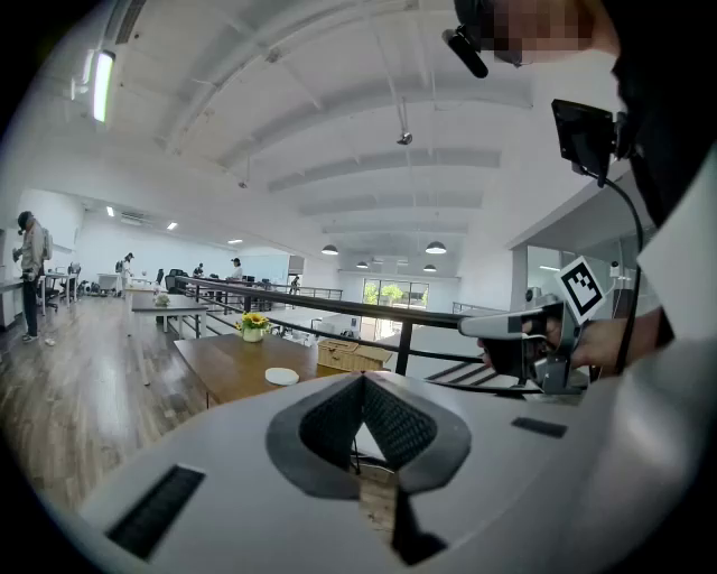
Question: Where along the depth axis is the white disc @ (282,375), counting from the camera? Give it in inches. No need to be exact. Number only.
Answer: 23

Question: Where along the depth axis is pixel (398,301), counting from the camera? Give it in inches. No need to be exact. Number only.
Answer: 232

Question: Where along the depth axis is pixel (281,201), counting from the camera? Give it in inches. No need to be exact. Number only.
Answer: 180

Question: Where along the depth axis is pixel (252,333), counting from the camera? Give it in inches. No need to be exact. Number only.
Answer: 35

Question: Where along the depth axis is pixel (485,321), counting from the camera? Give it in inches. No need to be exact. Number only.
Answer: 7

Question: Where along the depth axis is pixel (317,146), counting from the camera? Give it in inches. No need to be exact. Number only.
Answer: 104

